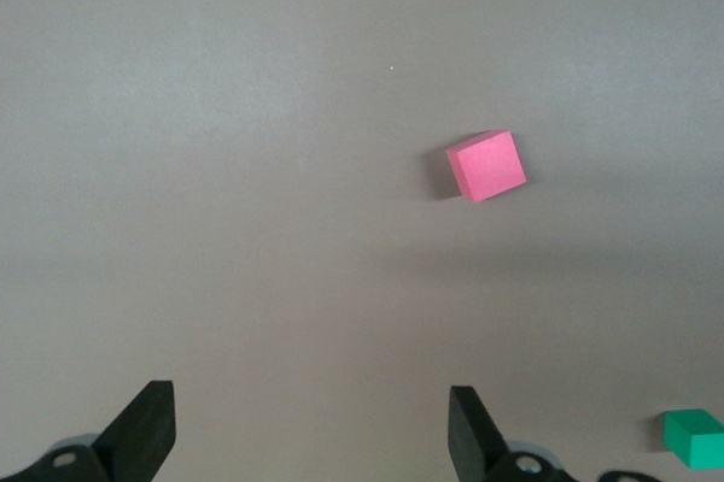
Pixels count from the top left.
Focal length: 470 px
If you want to line up with the red cube at 485,165, is it a left or a right move? Reply in plain English.
Going by the photo, right.

Per the end effector's camera, does it need to go up or down to point at the red cube at 485,165? Reply in plain English.
Up.

What's the approach distance from the fingertips to the red cube at 485,165, in inches? Reply in plain English.
13.4in ahead.

